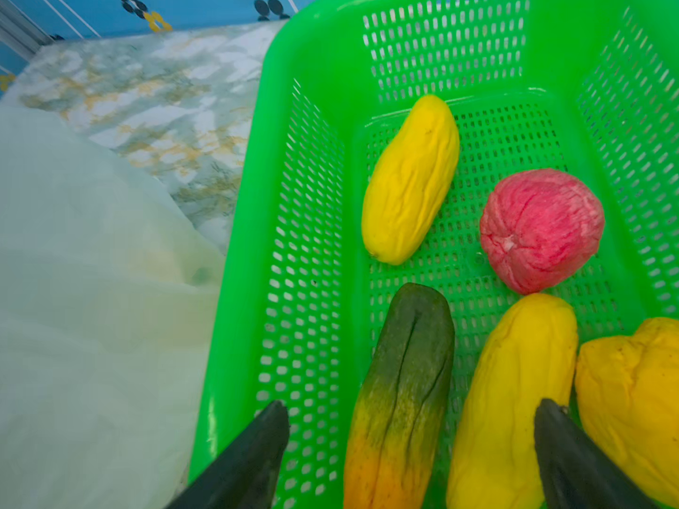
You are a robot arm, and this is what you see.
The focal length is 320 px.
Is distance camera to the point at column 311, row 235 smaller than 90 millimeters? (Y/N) N
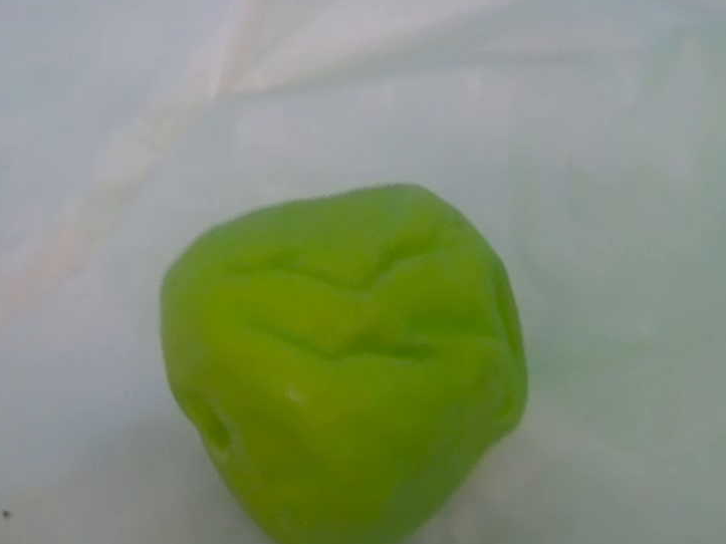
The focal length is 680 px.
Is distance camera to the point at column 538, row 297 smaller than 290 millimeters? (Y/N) Y
